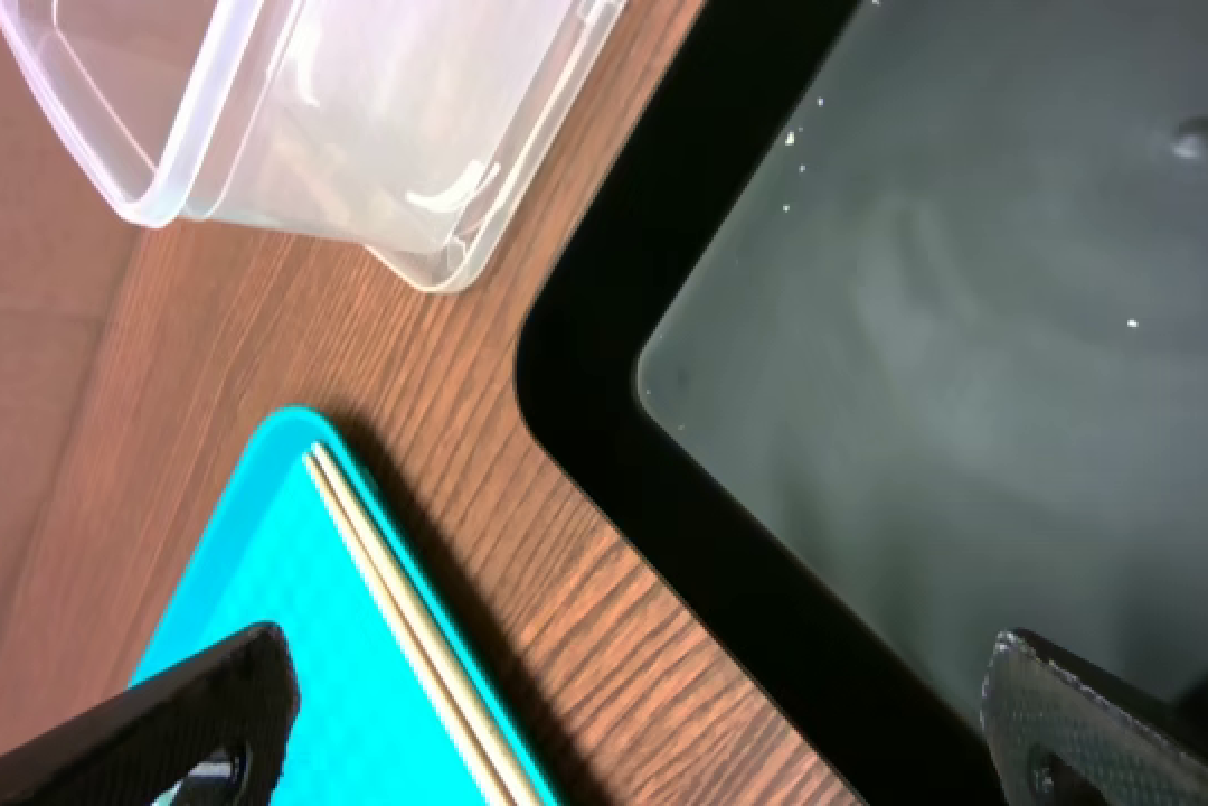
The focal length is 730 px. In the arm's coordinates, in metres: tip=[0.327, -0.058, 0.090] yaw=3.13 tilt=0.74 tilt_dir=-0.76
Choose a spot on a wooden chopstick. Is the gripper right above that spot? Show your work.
Wooden chopstick: at (345, 511)
Where the gripper would land: (863, 561)
Error right in the image ≈ -0.202 m
Error up in the image ≈ -0.001 m
Image right, in the arm's axes = (cos(yaw), sin(yaw)) = (cos(3.13), sin(3.13)) = (-1.000, 0.012)
Image up, in the arm's axes = (-sin(yaw), cos(yaw)) = (-0.012, -1.000)
Move = error right × image right + error up × image up = -0.202 × (-1.000, 0.012) + (-0.001) × (-0.012, -1.000) = (0.202, -0.001) m
Goal = tip + move = (0.327, -0.058) + (0.202, -0.001) = (0.529, -0.059) m
Distance to move = √(0.202² + (-0.001)²) = 0.202 m
Lined up (within 0.02 m)? 0.202 ≥ 0.02, so no
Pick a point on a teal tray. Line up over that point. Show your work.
Teal tray: at (271, 572)
Where the gripper would land: (863, 561)
Error right in the image ≈ -0.268 m
Error up in the image ≈ -0.033 m
Image right, in the arm's axes = (cos(yaw), sin(yaw)) = (cos(3.13), sin(3.13)) = (-1.000, 0.012)
Image up, in the arm's axes = (-sin(yaw), cos(yaw)) = (-0.012, -1.000)
Move = error right × image right + error up × image up = -0.268 × (-1.000, 0.012) + (-0.033) × (-0.012, -1.000) = (0.268, 0.030) m
Goal = tip + move = (0.327, -0.058) + (0.268, 0.030) = (0.595, -0.028) m
Distance to move = √(0.268² + 0.030²) = 0.270 m
Lined up to begin with (within 0.02 m)? 0.270 ≥ 0.02, so no
